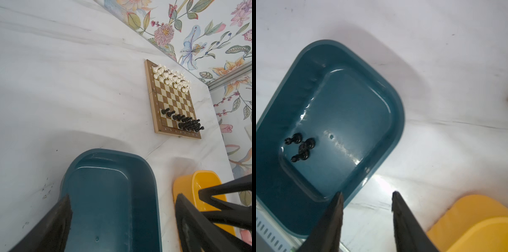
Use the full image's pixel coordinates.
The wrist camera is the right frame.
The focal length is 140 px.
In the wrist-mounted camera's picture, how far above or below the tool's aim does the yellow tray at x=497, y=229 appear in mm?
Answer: Down by 138mm
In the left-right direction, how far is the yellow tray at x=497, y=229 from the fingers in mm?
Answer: Right by 191mm
